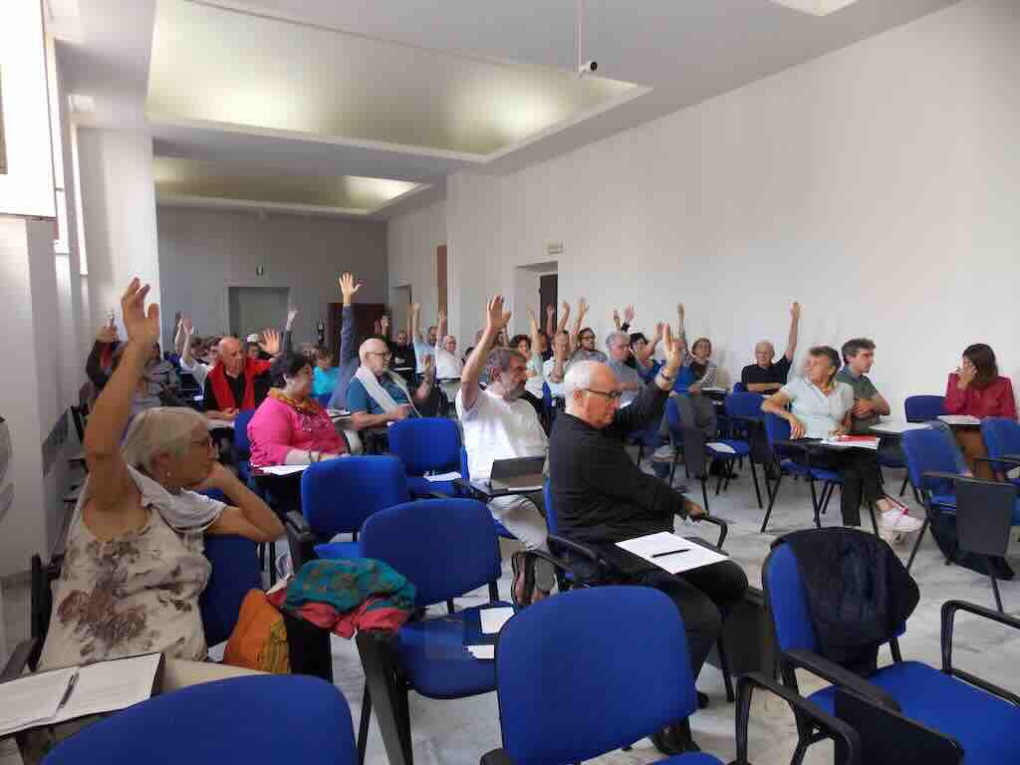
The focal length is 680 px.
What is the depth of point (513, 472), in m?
2.875
